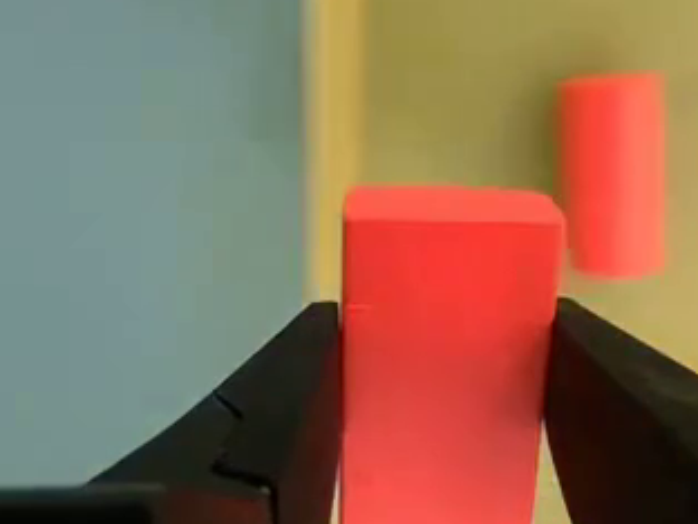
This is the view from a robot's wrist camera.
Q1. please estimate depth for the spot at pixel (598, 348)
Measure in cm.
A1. 8.8 cm.

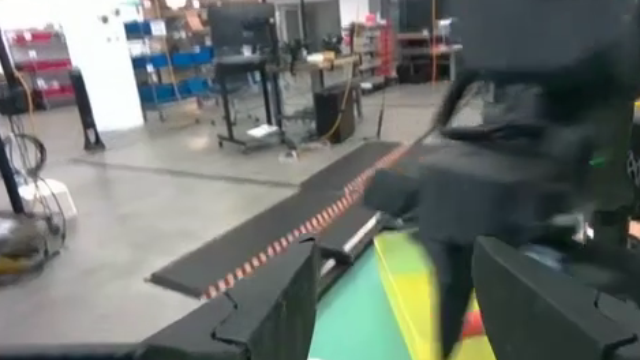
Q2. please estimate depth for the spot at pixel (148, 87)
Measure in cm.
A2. 575.7 cm.

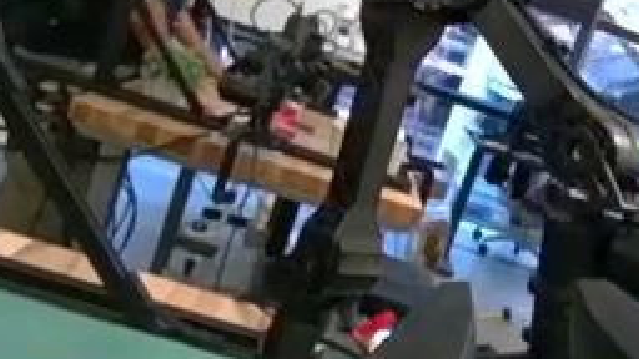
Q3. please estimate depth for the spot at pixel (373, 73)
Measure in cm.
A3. 74.9 cm.

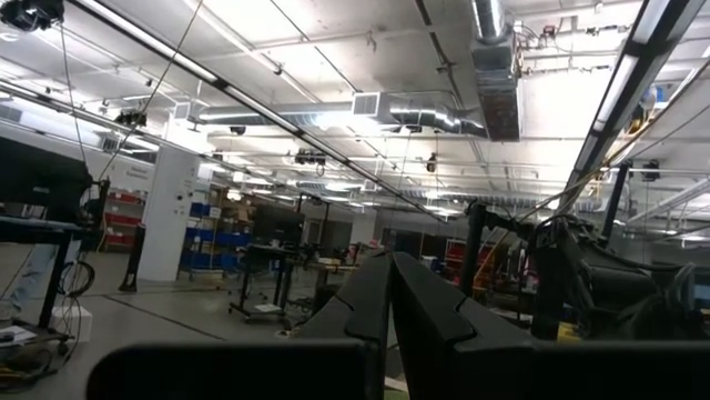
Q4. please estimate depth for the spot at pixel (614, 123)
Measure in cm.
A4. 286.0 cm.

